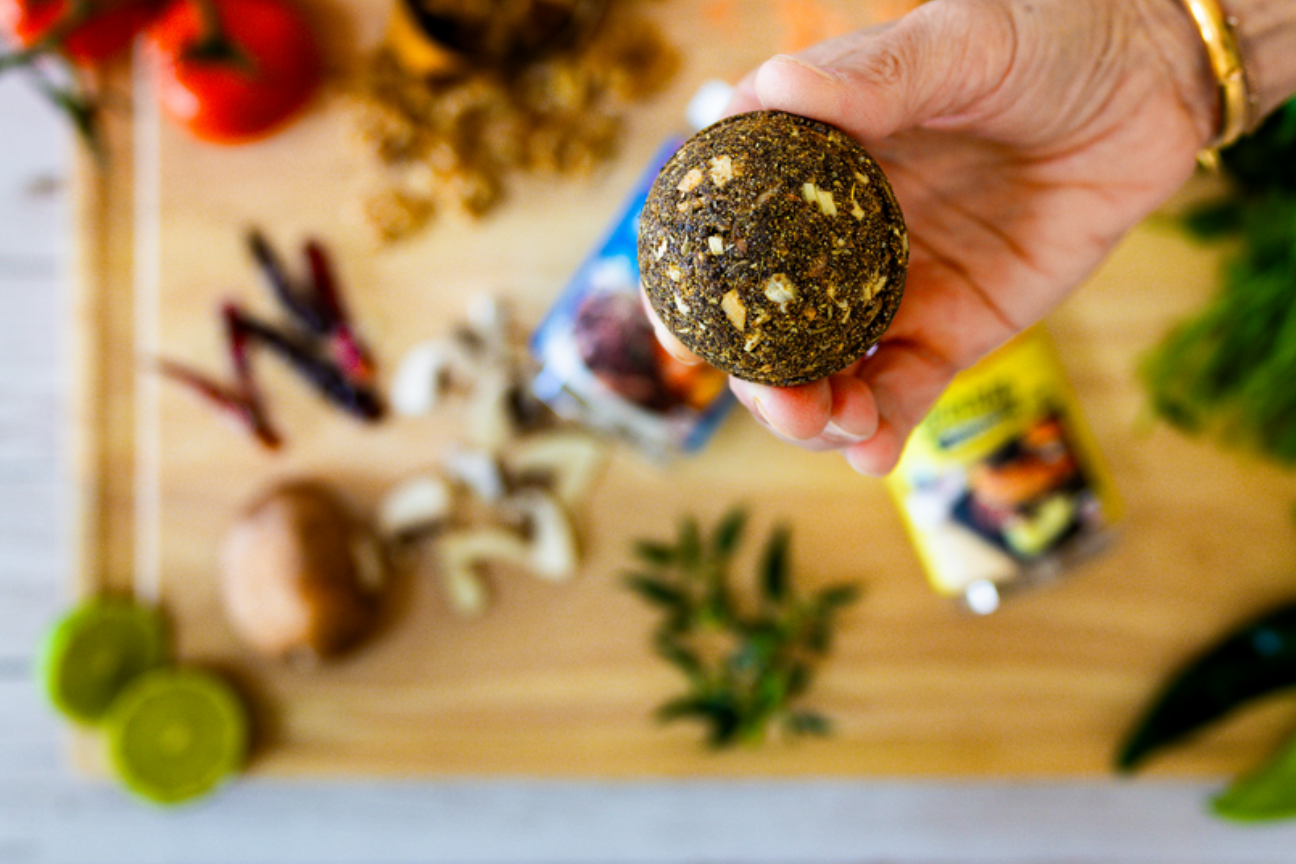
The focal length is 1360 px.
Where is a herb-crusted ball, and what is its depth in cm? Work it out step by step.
Pixel: (773, 248)
Edges: (693, 137), (852, 361)
Size in the image = sqrt((852 - 693)^2 + (361 - 137)^2) = 275 px
Actual size: about 6.0 cm
Depth = focal length * actual size / size in the image = 1360 * 6.0 / 275 = 29.7 cm
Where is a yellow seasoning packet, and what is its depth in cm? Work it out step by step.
Pixel: (1003, 478)
Edges: (976, 610), (1035, 329)
Size in the image = sqrt((1035 - 976)^2 + (610 - 329)^2) = 287 px
Actual size: about 9.2 cm
Depth = focal length * actual size / size in the image = 1360 * 9.2 / 287 = 43.6 cm
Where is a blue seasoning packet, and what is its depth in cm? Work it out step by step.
Pixel: (623, 340)
Edges: (623, 436), (705, 86)
Size in the image = sqrt((705 - 623)^2 + (436 - 86)^2) = 359 px
Actual size: about 11.6 cm
Depth = focal length * actual size / size in the image = 1360 * 11.6 / 359 = 43.9 cm
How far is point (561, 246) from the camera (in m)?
0.463
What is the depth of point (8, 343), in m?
0.489
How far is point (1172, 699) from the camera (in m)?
0.457
